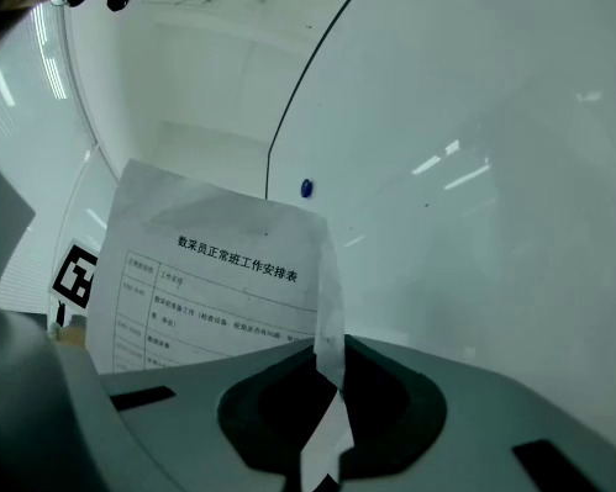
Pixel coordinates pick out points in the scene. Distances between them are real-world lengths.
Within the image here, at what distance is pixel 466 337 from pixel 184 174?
3.264 m

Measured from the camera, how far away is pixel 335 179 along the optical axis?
209mm

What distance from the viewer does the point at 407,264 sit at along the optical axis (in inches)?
4.34

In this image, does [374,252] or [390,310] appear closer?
[390,310]

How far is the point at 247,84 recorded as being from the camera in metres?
1.987

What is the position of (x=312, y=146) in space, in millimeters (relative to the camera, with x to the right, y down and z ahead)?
(4, -163, 285)

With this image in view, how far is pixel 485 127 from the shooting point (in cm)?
6.1

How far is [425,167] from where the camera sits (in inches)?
3.91

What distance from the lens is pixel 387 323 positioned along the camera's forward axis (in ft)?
0.403

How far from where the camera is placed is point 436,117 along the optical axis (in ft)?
0.292

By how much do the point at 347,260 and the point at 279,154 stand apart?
0.471 meters

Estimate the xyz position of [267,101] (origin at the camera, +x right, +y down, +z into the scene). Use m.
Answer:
(-0.637, -2.018, 2.267)

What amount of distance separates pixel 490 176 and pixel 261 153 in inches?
134.74

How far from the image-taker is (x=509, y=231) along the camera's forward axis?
5.5 centimetres

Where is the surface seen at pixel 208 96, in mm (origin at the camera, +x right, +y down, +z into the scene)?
(-1449, -2021, 2076)

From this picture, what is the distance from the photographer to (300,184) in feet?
1.062

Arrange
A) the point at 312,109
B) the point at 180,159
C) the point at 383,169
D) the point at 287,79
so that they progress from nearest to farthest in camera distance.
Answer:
1. the point at 383,169
2. the point at 312,109
3. the point at 287,79
4. the point at 180,159

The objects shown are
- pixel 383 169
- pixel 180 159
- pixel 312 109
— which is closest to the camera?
pixel 383 169

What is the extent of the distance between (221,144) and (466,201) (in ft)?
11.244

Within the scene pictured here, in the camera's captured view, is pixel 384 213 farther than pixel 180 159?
No

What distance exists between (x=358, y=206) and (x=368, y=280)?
0.223ft

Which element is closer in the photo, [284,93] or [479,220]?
[479,220]

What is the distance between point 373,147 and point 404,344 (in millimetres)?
162
